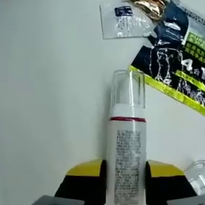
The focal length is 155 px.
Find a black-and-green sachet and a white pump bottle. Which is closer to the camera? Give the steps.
Black-and-green sachet: pixel (190, 57), depth ≈ 16.8 cm
White pump bottle: pixel (126, 138), depth ≈ 10.6 cm
Compare the depths: 10.6 < 16.8
Answer: white pump bottle
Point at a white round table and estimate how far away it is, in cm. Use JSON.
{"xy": [40, 79], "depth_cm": 14.0}
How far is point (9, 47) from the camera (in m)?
0.148
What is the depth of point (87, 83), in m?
0.145
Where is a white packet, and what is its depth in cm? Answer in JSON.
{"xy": [124, 21], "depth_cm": 17.6}
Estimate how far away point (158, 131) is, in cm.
13.7
